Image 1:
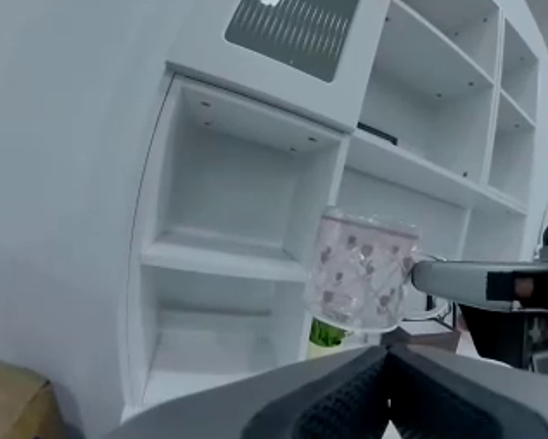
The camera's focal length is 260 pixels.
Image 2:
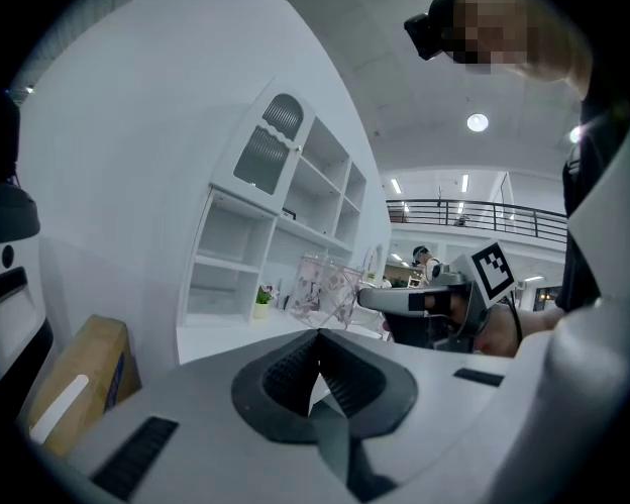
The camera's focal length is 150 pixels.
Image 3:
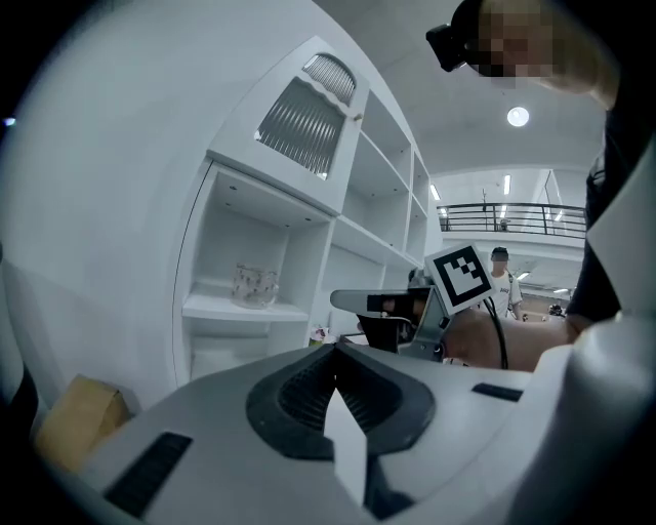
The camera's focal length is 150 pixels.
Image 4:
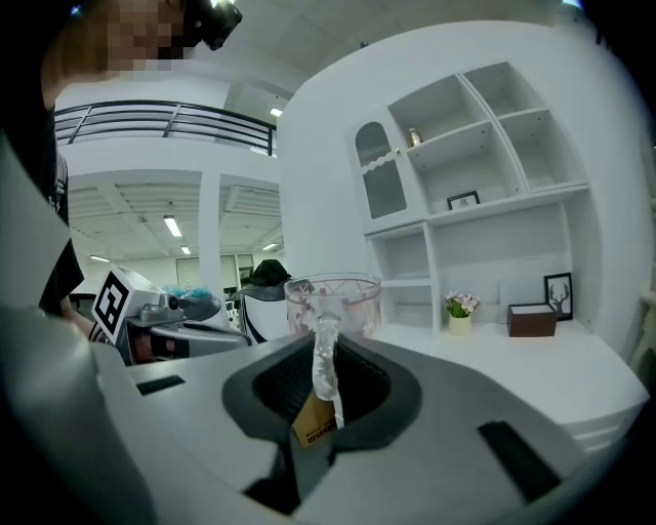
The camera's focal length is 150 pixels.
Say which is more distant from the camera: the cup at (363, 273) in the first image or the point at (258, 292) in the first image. the point at (258, 292) in the first image
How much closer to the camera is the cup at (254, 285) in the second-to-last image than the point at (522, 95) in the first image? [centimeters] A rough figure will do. 30 cm
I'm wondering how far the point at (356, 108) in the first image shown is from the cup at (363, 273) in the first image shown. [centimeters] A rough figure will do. 32 cm
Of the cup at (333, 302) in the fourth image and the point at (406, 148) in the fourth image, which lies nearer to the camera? the cup at (333, 302) in the fourth image
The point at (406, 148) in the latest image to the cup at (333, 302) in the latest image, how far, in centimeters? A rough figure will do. 77 cm
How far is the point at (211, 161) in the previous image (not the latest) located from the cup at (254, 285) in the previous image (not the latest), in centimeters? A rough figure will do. 24 cm
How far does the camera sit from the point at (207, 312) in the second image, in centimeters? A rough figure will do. 55 cm
